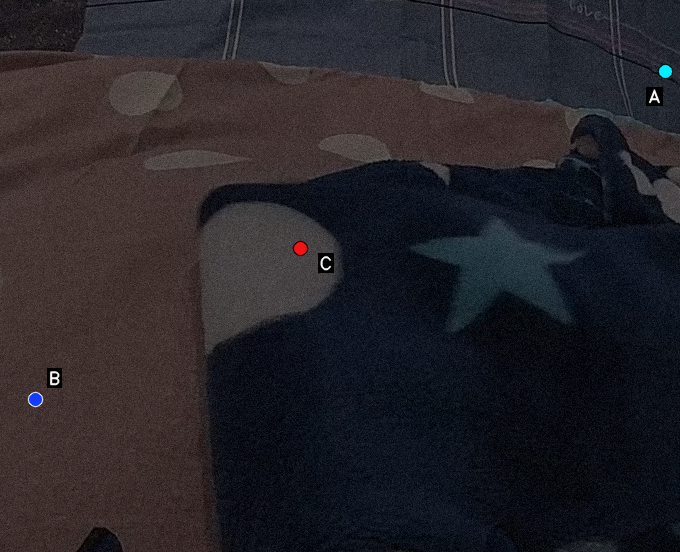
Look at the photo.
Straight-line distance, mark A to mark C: 91.3 cm.
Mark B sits 14.7 cm from the camera.
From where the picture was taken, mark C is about 16.3 cm away.
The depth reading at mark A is 76.5 cm.
